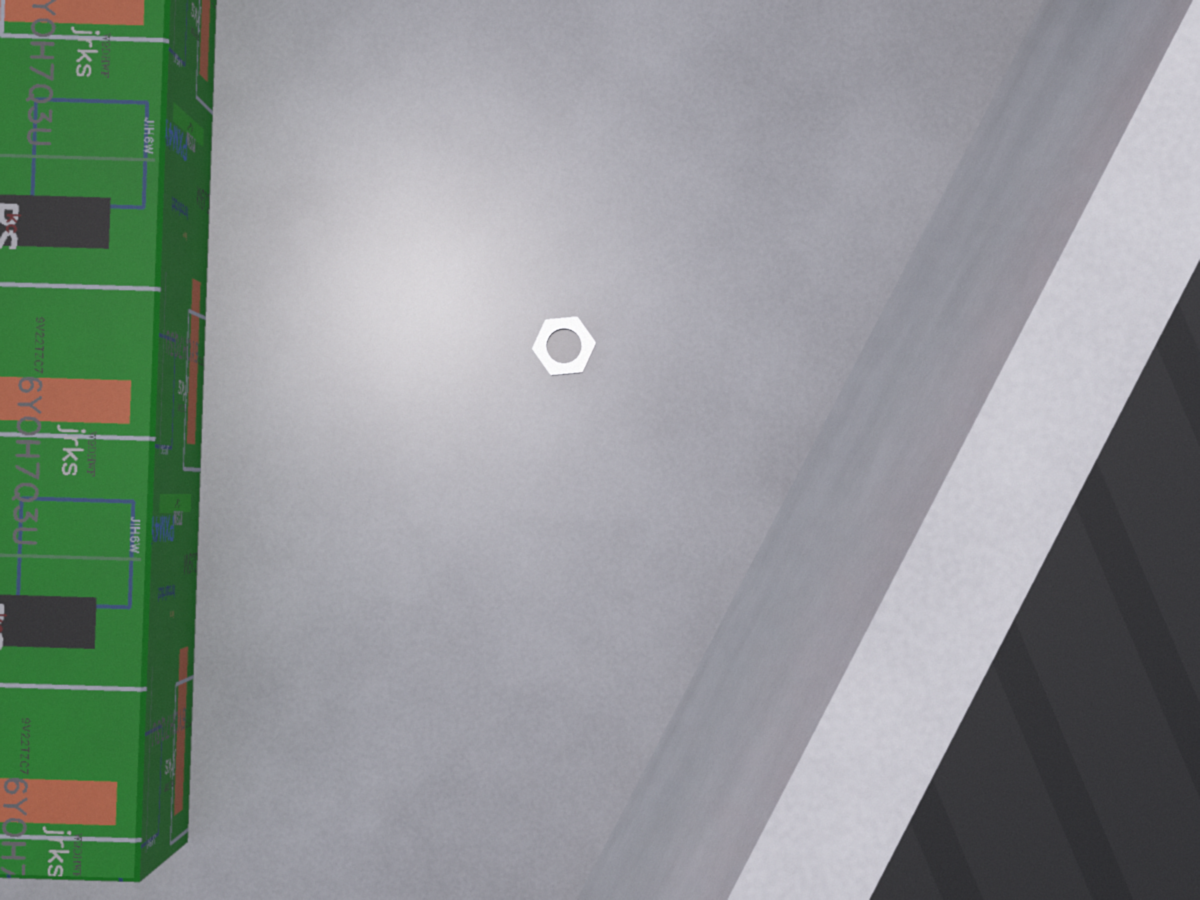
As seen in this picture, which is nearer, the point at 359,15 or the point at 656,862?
the point at 656,862

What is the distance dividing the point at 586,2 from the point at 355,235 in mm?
59

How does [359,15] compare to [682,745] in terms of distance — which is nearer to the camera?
[682,745]

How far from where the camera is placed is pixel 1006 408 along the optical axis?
20.4 centimetres

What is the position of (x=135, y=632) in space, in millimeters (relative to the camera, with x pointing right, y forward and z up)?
(-74, 331, -29)

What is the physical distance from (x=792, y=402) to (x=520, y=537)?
0.178 ft

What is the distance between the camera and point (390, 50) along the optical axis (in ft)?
1.224

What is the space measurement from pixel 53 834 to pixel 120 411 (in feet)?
0.223

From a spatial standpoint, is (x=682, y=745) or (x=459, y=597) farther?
(x=459, y=597)

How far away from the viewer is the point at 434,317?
372mm

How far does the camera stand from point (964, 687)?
0.669 ft

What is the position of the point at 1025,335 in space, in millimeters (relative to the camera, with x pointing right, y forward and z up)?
(42, 205, 11)

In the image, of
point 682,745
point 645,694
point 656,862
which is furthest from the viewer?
point 645,694

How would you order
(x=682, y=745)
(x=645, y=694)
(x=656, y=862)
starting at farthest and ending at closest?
(x=645, y=694), (x=682, y=745), (x=656, y=862)

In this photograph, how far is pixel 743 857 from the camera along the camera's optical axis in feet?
0.680

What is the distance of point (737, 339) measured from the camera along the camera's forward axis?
1.220ft

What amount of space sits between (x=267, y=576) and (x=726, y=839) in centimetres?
16.4

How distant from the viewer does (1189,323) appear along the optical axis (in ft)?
1.231

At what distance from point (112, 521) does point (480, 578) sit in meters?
0.070

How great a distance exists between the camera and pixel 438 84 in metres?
0.373

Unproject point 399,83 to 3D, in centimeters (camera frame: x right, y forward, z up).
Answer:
(-3.6, 37.3, 6.6)

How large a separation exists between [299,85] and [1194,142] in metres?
0.205

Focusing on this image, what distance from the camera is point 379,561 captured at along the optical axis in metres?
0.371
